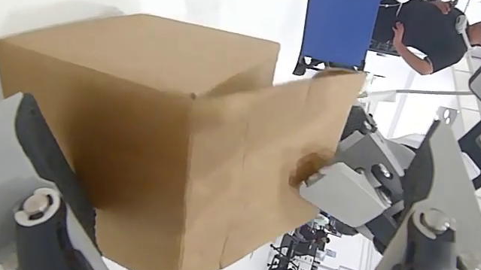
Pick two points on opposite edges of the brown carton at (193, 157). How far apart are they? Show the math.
Actual span ≈ 12.7 cm
Endpoints: (3, 90), (298, 195)
Span in the image = √((298 − 3)² + (195 − 90)²) = 313 px
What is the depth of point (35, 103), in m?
0.103
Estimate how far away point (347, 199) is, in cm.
17.1
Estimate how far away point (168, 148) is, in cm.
10.3
